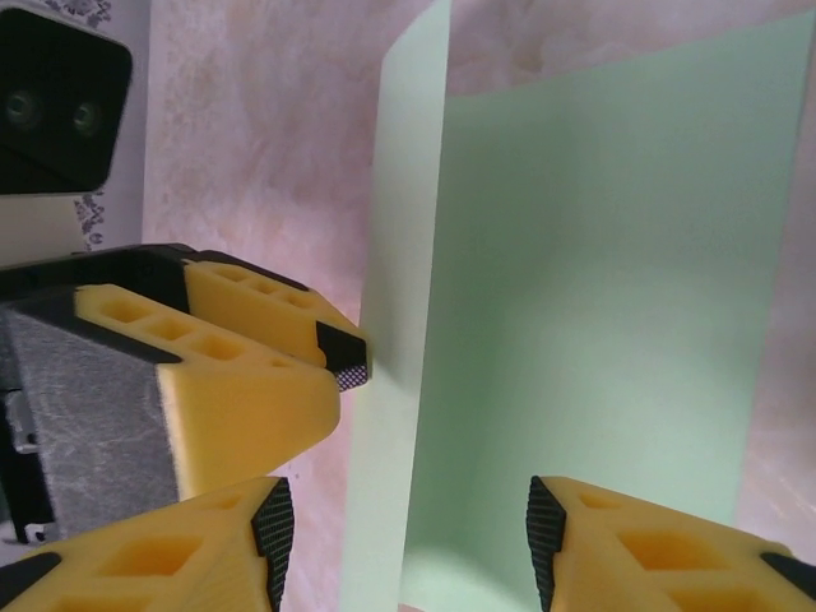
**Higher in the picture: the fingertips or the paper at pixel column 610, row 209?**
The paper at pixel column 610, row 209.

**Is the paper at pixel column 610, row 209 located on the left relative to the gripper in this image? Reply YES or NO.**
NO.

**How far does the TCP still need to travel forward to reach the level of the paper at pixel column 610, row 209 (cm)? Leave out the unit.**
6.8

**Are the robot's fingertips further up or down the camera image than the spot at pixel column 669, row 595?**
Up.

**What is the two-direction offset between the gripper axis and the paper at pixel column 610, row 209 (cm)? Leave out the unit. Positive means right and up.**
5.5, 3.8

